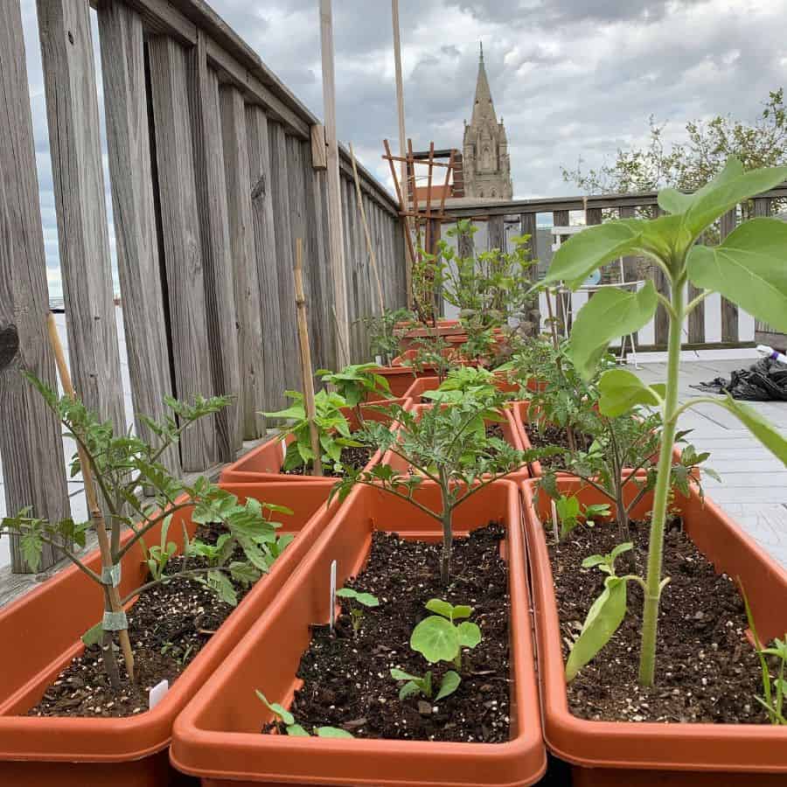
What would the plant stem at (660, 494) measure tip to tip? (Unit: meters) Format: JSON
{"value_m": 0.380}
I'd like to know the width of the bamboo stake at (91, 492). (Unit: meters) Format: JSON
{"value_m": 0.008}
Estimate the distance that separates the plant stem at (660, 494) and the bamboo stake at (91, 492). (Unit: meters) Format: JSON
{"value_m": 0.551}
The plant stem at (660, 494): how wide? (Unit: meters) Format: JSON
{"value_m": 0.013}
Quick one: depth of the bamboo stake at (91, 492)? (Unit: meters) Format: JSON
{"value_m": 1.121}
What's the depth of the plant stem at (660, 494) in this frame? (Unit: meters) Format: JSON
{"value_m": 1.046}
